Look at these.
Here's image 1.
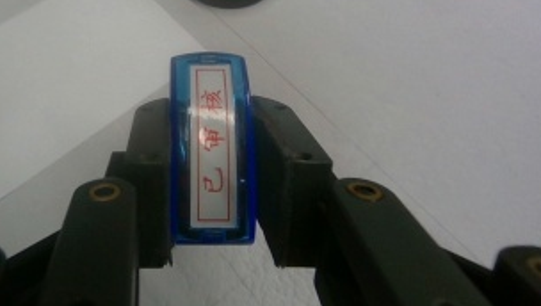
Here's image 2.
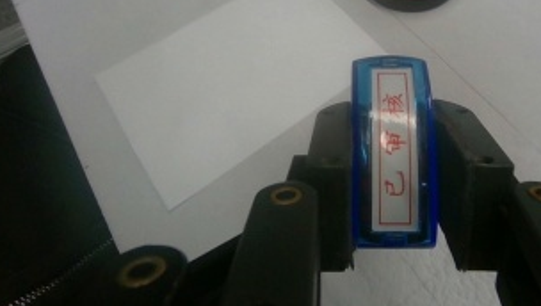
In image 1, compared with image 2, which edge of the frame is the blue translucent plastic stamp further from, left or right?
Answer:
right
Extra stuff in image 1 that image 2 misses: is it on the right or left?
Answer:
right
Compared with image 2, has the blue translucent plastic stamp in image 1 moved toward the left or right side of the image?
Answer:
left
